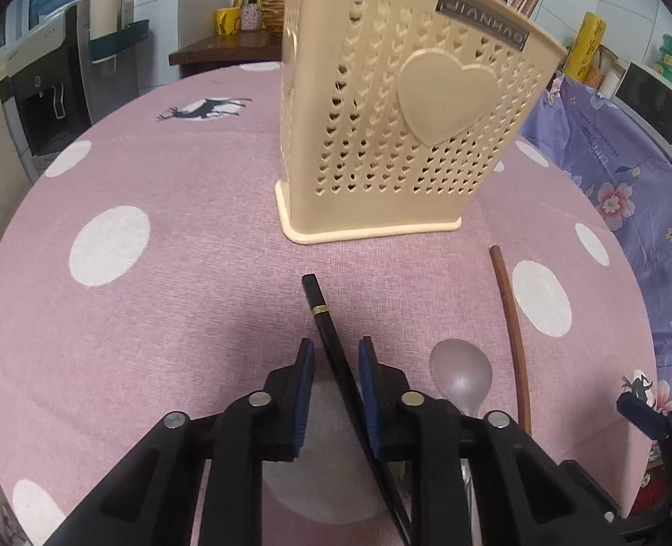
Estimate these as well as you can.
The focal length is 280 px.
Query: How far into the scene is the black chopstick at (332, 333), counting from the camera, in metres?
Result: 0.132 metres
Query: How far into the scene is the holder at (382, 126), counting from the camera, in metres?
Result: 0.112 metres
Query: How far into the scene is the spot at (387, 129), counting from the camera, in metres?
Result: 0.114 metres
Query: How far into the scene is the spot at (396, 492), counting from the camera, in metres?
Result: 0.094 metres
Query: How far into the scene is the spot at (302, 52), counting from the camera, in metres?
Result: 0.079 metres
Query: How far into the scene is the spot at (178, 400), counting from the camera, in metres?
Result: 0.105 metres
